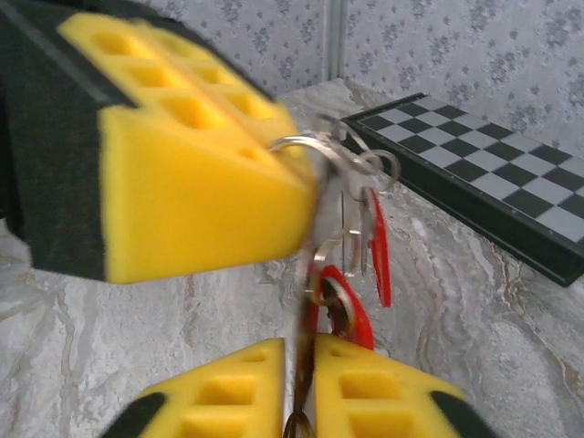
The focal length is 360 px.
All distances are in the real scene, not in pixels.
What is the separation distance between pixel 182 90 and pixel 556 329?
37.6cm

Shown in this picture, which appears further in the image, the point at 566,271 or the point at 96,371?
the point at 566,271

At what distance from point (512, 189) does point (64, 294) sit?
0.50 metres

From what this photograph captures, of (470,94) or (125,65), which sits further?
(470,94)

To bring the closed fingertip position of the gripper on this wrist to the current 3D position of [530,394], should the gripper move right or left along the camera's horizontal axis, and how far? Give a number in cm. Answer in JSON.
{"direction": "right", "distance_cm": 18.4}

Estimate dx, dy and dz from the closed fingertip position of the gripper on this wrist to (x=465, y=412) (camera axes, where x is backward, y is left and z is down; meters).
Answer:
(0.036, -0.027, -0.004)

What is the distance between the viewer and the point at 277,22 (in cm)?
70.9

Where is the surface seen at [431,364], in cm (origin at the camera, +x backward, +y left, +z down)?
(-29.5, -11.5, 12.1)

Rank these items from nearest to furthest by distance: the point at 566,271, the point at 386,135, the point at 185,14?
the point at 566,271
the point at 386,135
the point at 185,14

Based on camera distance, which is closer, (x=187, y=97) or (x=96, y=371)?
(x=187, y=97)

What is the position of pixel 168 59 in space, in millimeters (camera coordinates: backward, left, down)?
(-78, 27, -35)

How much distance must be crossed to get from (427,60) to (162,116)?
701 millimetres

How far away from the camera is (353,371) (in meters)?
0.07

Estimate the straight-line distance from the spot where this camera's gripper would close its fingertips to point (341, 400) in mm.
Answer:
33

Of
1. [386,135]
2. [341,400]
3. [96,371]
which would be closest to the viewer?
[341,400]

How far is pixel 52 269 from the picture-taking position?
0.08 m

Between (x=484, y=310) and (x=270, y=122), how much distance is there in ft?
1.08

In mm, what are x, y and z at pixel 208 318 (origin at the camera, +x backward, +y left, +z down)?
(-334, 79, 93)

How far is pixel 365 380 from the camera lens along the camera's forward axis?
7.2 centimetres

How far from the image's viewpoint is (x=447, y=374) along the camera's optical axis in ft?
0.94

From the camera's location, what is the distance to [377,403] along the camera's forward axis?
0.06m

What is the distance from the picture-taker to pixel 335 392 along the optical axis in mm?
64

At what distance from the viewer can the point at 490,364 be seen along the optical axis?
29.4 centimetres

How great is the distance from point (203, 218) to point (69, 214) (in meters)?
0.03

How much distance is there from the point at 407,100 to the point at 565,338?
422 mm

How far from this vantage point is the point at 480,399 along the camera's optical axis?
273 mm

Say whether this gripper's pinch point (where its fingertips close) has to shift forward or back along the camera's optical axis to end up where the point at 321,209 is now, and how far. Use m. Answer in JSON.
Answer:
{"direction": "back", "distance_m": 0.019}
